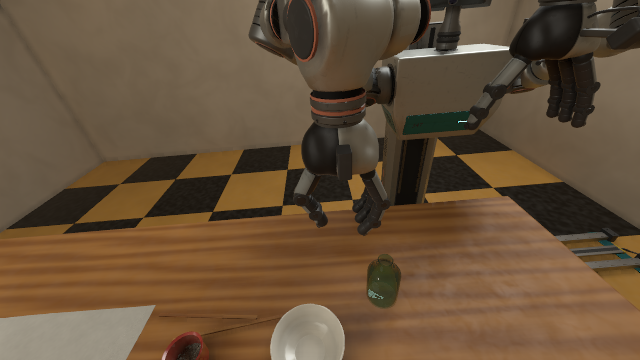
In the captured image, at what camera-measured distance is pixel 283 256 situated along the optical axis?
68.3 cm

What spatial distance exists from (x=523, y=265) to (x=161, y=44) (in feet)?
10.361

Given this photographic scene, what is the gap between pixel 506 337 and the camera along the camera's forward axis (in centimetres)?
47.6

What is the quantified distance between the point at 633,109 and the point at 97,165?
16.398ft

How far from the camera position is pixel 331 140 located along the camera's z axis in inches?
9.83

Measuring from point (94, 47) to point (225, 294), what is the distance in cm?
311.1

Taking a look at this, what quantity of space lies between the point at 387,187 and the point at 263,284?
793 mm

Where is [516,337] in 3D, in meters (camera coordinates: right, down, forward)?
(0.391, 0.314, 0.475)

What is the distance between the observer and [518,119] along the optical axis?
242.1cm

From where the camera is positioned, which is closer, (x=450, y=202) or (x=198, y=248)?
(x=198, y=248)

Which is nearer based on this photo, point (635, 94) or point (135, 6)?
point (635, 94)

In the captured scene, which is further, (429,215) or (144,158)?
(144,158)

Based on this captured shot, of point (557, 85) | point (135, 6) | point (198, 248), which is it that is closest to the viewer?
point (557, 85)

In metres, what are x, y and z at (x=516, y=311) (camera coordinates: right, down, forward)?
(0.425, 0.284, 0.515)

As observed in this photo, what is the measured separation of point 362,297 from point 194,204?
2006mm

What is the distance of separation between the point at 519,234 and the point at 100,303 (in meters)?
1.144

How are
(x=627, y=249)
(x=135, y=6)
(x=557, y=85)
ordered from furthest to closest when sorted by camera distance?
1. (x=135, y=6)
2. (x=627, y=249)
3. (x=557, y=85)

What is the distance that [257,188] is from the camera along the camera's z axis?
2285 mm

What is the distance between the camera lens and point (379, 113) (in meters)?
2.855

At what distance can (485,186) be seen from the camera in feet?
6.726

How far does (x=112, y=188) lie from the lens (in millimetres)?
2485

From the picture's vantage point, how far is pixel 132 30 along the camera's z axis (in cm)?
230.0

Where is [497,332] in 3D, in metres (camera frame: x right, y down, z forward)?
(0.361, 0.310, 0.484)
